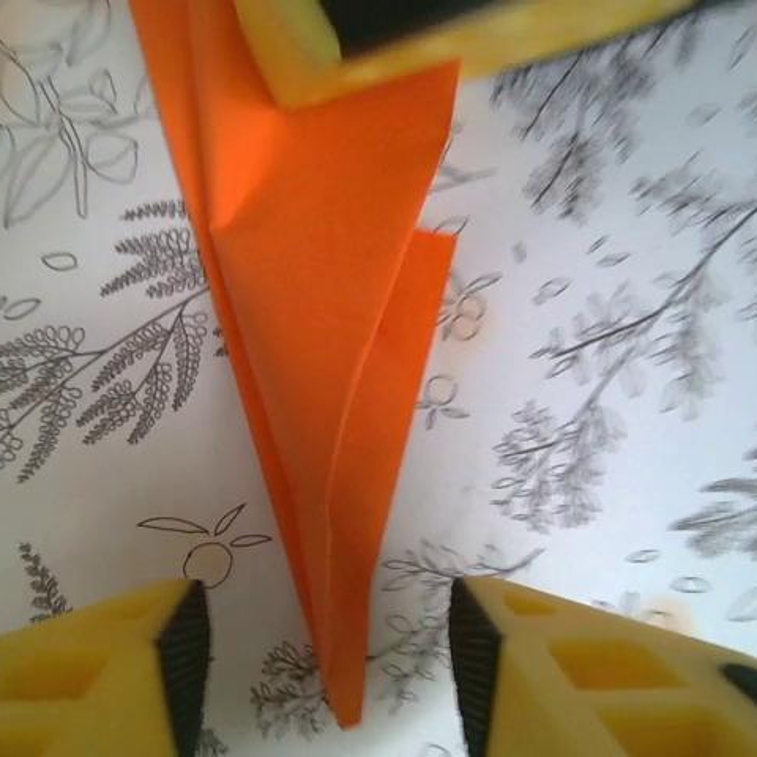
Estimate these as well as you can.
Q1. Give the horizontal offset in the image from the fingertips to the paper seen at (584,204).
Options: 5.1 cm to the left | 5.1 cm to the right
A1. 5.1 cm to the right

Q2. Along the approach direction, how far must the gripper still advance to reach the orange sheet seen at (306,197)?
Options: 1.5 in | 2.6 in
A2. 1.5 in

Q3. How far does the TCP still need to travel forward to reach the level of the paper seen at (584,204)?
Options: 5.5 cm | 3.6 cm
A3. 5.5 cm

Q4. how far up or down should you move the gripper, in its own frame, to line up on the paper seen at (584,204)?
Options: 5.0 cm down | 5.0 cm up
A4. 5.0 cm up

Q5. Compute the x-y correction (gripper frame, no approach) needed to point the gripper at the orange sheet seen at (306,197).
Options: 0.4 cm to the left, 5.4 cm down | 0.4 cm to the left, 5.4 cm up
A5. 0.4 cm to the left, 5.4 cm up

